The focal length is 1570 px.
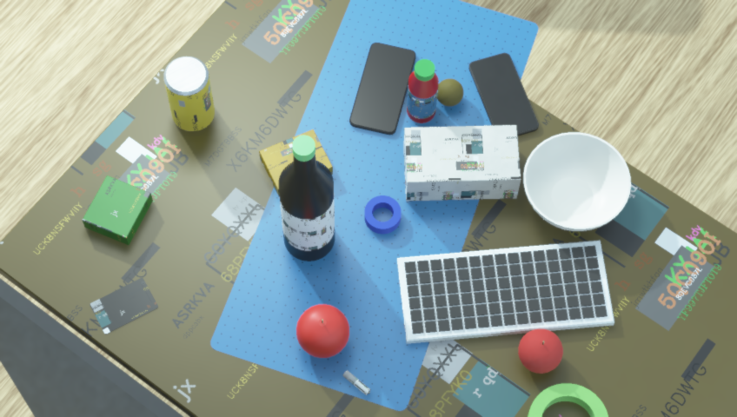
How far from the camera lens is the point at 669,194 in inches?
92.97

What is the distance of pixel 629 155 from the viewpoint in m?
3.24

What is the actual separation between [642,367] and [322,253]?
490 millimetres

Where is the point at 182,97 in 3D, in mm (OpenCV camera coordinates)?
(-273, -162, 2297)

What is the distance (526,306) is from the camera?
2.27 metres

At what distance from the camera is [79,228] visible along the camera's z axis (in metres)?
2.33

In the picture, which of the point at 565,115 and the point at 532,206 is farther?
the point at 565,115

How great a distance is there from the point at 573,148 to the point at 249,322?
550 mm

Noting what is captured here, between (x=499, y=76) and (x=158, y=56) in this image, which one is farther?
(x=158, y=56)

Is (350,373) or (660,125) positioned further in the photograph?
(660,125)

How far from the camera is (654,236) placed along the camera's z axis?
2.33m

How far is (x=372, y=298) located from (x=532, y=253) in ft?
0.80

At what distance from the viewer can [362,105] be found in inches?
94.88

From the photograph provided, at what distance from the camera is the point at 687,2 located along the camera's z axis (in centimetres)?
340.0

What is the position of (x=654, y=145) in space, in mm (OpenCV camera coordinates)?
(593, -131, 3253)

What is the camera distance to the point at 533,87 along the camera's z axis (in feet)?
10.85

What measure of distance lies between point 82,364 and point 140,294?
7.96 inches
